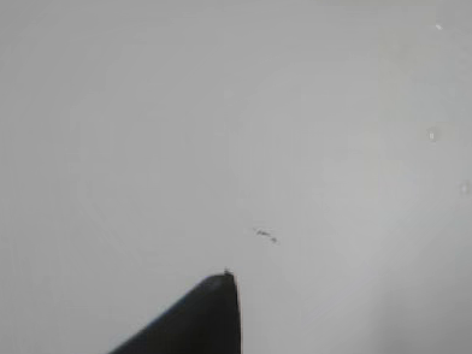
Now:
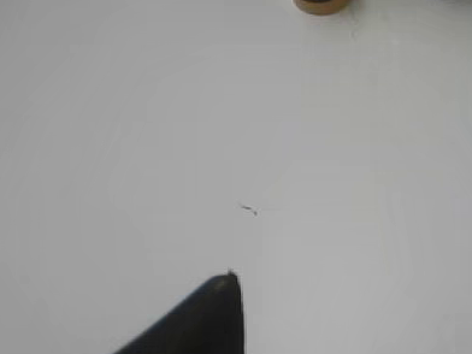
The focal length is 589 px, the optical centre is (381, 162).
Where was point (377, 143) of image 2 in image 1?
[405, 142]
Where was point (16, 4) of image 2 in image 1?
out of view
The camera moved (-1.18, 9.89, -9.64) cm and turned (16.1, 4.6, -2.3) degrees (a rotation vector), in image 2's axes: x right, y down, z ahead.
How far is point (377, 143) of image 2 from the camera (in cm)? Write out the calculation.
Match in image 1: (405, 142)
Lens distortion: small
Without the rotation = (405, 142) rotated by (-16.1, -4.6, 2.3) degrees = (355, 311)
Parallax in y = 311 - 143 = 168 px
Pixels from centre = 311 - 162 = 149 px
Depth = (focal length × move down - pixels from centre × move ahead) / parallax = (589 × 9.89 - 149 × (-9.64)) / 168 = (5825.21 - (-1436.36)) / 168 = 7261.57 / 168 = 43.2 cm
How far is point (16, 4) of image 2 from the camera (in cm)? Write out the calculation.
Match in image 1: out of view, so can't triangulate
Estimated depth ≈ 49.5 cm
